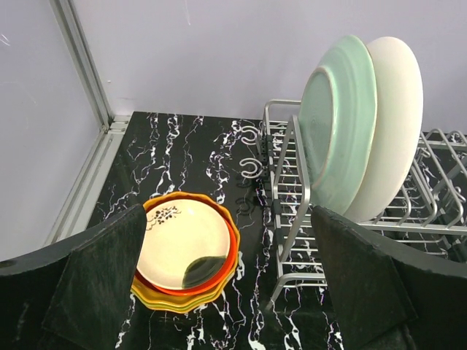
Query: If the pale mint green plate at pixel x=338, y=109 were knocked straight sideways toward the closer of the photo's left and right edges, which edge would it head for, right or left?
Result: right
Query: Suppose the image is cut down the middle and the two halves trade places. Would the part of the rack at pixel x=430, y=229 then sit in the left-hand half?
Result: yes
